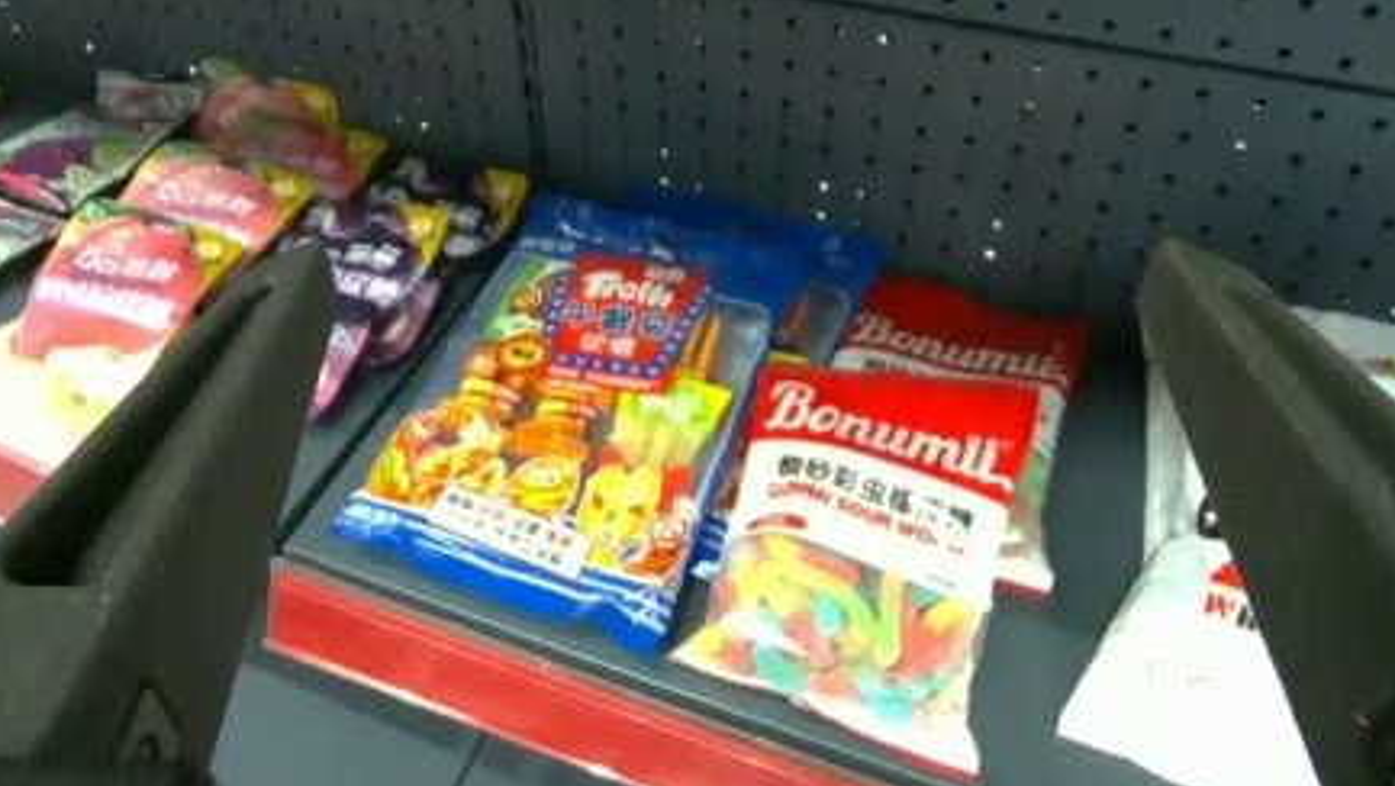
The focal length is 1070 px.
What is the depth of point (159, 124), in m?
0.761
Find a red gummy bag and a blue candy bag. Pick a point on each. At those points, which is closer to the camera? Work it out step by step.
Red gummy bag: at (894, 526), depth ≈ 45.2 cm
Blue candy bag: at (584, 410), depth ≈ 50.4 cm
Compare the depths: 45.2 < 50.4
Answer: red gummy bag
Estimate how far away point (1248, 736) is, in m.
0.398
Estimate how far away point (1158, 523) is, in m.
0.487
